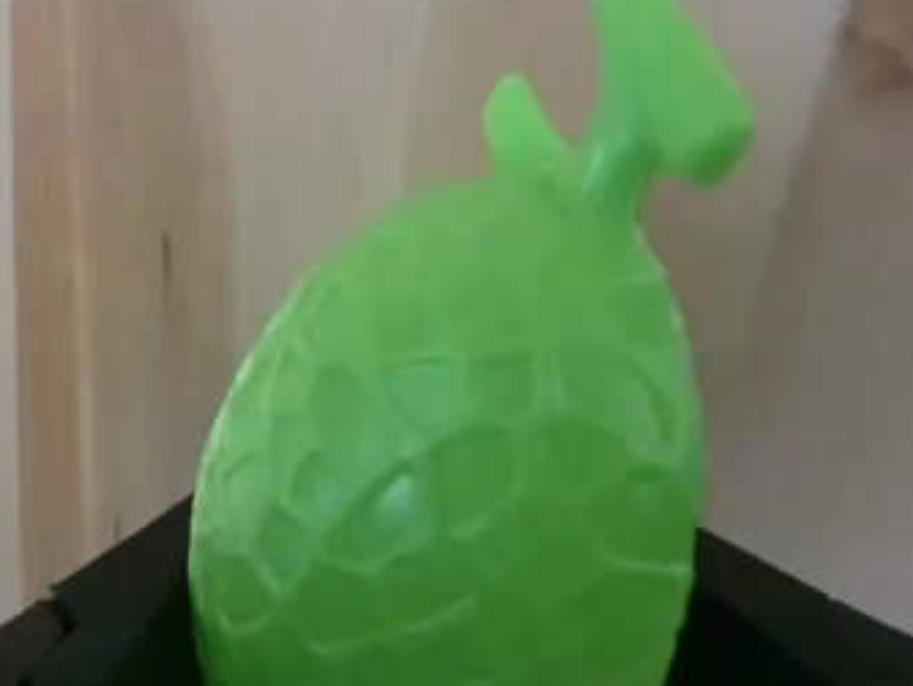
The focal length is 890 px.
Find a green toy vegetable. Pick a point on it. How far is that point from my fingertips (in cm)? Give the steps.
Where the fingertips would meet: pixel (409, 527), depth: about 11.0 cm
Green toy vegetable: pixel (449, 476), depth: about 6.6 cm
Ahead = object depth - fingertip depth = 6.6 - 11.0 = -4.4 cm
Right of the fingertips: about -0.1 cm
Down from the fingertips: about -1.1 cm
Total distance = sqrt(ahead^2 + right^2 + down^2) = sqrt((-4.4)^2 + (-0.1)^2 + (-1.1)^2) = 4.5 cm
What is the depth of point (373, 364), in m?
0.069
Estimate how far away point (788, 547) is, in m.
0.123
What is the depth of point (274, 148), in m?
0.104
